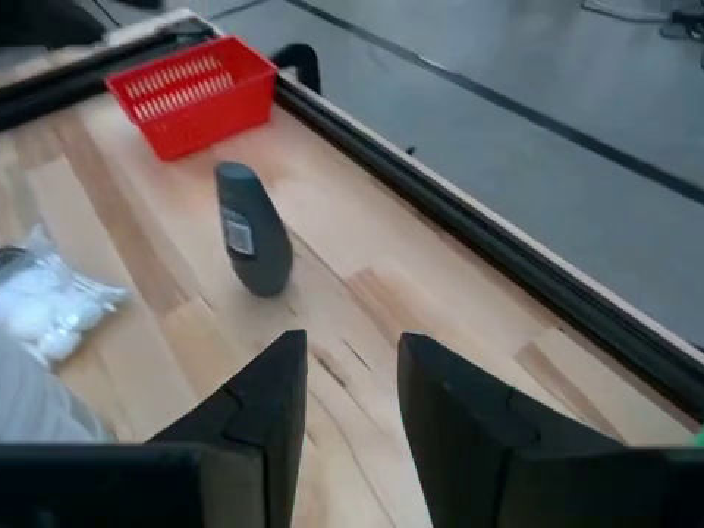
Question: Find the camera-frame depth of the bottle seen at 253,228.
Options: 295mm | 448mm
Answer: 295mm

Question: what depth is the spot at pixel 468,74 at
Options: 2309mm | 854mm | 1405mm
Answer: 2309mm

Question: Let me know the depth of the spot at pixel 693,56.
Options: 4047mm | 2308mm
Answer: 2308mm

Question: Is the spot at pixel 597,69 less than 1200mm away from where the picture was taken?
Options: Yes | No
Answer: No

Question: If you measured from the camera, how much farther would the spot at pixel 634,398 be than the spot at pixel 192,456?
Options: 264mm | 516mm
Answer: 264mm

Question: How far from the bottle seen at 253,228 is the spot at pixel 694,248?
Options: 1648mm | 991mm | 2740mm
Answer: 1648mm

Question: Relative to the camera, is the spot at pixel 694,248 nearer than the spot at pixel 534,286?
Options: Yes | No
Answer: No

